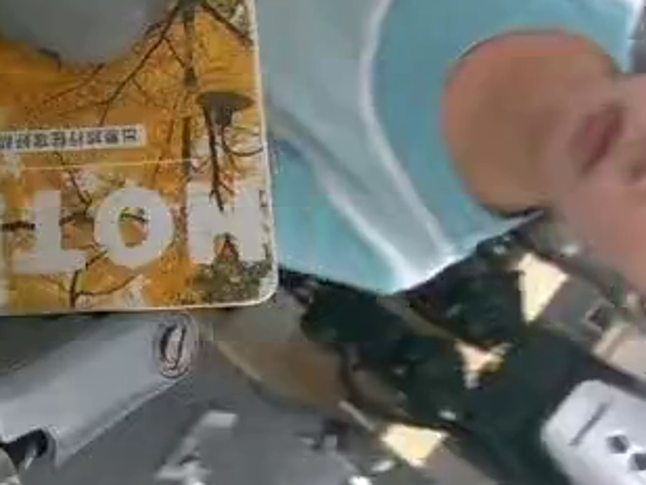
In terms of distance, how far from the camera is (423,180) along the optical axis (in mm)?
730

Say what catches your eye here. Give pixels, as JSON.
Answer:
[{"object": "card", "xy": [78, 120]}]

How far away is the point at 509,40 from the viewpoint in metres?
0.70

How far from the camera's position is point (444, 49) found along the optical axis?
70.7 cm

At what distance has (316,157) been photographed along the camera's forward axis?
2.437 ft

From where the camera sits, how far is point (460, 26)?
70.6 centimetres
